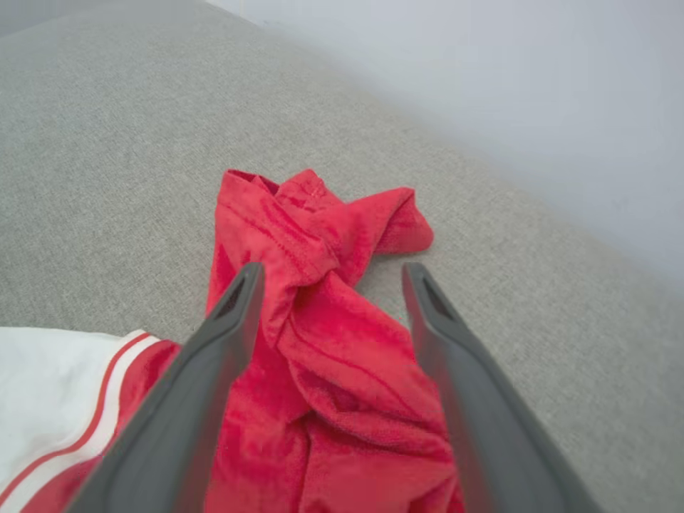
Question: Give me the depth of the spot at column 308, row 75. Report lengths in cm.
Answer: 35.0

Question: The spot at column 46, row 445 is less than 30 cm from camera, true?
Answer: yes

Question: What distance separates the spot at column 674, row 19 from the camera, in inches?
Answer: 10.2

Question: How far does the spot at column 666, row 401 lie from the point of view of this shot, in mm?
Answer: 186

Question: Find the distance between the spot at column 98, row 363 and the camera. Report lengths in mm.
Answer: 165

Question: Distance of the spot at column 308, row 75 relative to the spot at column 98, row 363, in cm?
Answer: 31.3

